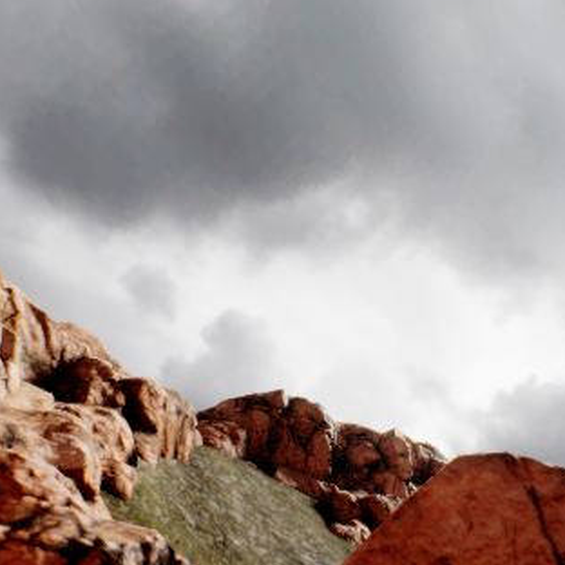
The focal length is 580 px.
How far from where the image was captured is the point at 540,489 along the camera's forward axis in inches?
751

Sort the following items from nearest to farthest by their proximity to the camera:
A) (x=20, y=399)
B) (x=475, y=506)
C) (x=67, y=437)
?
(x=475, y=506) → (x=67, y=437) → (x=20, y=399)

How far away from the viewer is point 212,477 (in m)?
50.9

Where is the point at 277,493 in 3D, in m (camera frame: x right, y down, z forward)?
(-0.38, 22.54, 58.38)

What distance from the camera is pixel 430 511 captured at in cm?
1862

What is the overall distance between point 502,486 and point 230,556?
83.6 ft

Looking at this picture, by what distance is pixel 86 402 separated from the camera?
44031 mm

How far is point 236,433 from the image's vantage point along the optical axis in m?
63.8

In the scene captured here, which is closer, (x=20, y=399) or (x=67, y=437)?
(x=67, y=437)

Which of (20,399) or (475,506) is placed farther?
(20,399)

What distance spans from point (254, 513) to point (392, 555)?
3354cm

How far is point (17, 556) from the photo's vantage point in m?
15.3

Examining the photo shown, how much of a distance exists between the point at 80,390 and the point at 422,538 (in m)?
33.4

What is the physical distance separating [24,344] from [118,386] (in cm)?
729

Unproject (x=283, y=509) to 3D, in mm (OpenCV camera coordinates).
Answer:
(166, 22712, 54398)

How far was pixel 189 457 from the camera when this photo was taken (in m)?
54.4

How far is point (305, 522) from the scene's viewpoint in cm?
5431

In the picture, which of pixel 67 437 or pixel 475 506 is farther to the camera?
pixel 67 437

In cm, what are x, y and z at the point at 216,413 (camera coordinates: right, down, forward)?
(-779, 1658, 6997)

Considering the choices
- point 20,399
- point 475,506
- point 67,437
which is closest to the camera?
point 475,506

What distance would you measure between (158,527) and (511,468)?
24.2 m

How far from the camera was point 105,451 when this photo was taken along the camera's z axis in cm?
3874

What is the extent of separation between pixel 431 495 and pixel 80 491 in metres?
20.5
